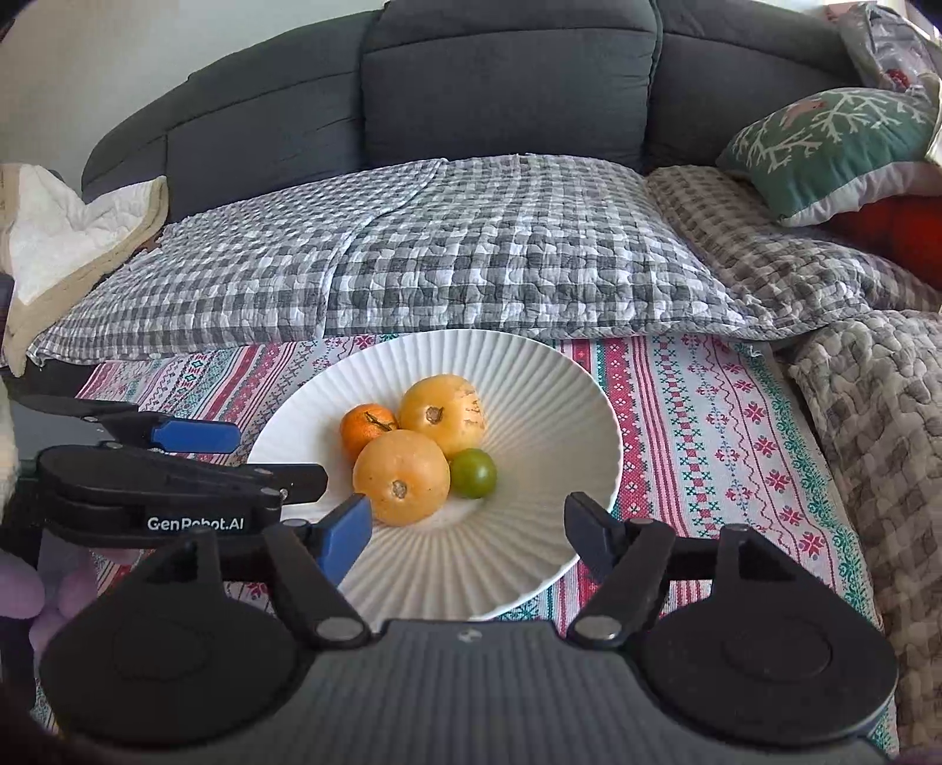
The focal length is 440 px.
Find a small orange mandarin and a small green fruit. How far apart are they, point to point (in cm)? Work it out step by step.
Small orange mandarin: at (365, 423), depth: about 24.8 cm
Small green fruit: at (474, 473), depth: about 23.4 cm
Gap in the image plane: about 6.8 cm
Depth gap = 24.8 - 23.4 = 1.4 cm
Total distance = sqrt(gap in the image plane^2 + depth gap^2) = sqrt(6.8^2 + 1.4^2) = 6.9 cm
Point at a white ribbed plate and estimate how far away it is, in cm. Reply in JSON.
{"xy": [547, 395], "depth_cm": 26.2}
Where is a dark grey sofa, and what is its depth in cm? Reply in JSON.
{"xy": [506, 88], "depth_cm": 64.5}
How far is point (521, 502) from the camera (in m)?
0.23
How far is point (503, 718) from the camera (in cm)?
4.0
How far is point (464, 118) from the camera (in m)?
0.69
